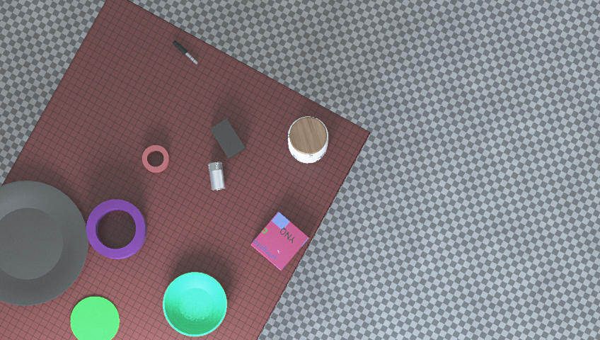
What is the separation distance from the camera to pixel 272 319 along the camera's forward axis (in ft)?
14.22

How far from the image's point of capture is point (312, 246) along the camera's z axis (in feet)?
14.26

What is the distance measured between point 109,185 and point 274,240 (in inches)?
13.03

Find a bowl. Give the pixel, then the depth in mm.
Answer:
[194, 304], 3724 mm

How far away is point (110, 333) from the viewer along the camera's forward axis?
3.72 m

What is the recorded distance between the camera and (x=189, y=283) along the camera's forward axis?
146.46 inches

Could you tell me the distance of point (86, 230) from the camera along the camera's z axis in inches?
145.40

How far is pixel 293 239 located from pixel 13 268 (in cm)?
53.2

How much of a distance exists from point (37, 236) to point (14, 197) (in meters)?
0.09

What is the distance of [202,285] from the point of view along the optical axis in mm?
3722

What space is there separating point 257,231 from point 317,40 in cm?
77.2

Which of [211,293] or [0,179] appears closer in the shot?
[211,293]

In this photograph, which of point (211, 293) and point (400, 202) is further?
point (400, 202)

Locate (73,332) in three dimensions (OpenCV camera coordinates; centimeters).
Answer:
(-42.5, 30.5, 372.0)

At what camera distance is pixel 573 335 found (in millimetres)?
4328

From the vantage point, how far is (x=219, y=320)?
3693mm

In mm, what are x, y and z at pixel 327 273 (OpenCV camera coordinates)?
(60, 227, 4342)
